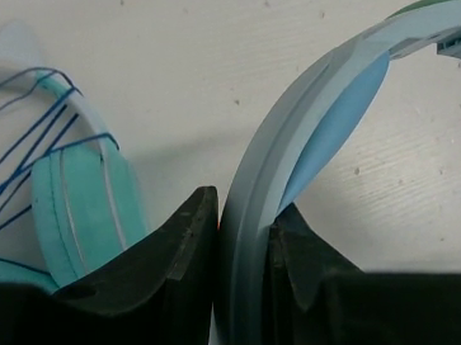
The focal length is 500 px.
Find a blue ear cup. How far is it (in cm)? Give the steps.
Location: (86, 206)
Endpoints: (36, 226), (139, 194)
Apparent size = √((139 − 36)² + (226 − 194)²) = 108 px
Real size ≈ 5.5 cm
Depth = focal length × real size ÷ apparent size = 500 × 5.5 ÷ 108 = 25.5 cm
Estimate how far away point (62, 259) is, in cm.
25.2
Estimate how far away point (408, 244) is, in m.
0.364
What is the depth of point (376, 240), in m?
0.360
